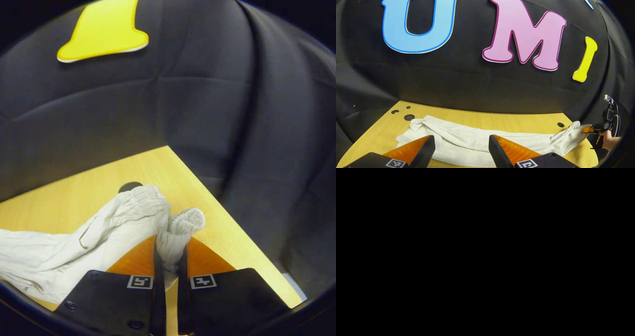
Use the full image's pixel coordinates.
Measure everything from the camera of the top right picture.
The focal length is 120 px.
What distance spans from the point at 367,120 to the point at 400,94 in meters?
0.345

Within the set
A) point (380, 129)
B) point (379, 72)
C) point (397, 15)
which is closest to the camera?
point (397, 15)

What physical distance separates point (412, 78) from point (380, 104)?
0.350 metres

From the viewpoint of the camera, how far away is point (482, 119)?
0.559 metres

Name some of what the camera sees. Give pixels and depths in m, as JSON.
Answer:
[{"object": "trousers", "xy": [477, 143], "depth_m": 0.398}]

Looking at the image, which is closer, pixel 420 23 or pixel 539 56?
pixel 420 23

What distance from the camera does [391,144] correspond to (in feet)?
0.877

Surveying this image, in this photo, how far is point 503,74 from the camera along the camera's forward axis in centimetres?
46.1

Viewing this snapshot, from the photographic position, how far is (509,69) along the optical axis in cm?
44.6

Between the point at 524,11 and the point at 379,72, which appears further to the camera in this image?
the point at 379,72

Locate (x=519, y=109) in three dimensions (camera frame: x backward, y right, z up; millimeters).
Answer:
(-601, 190, -158)

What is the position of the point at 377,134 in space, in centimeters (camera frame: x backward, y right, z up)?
(-28.0, -44.0, -24.8)

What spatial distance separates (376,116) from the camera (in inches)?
17.48

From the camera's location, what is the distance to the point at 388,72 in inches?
15.64

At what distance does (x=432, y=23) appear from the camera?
31.6 centimetres

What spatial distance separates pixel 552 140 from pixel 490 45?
1.817ft

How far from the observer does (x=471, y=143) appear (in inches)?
15.39

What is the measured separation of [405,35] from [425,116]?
43.3cm
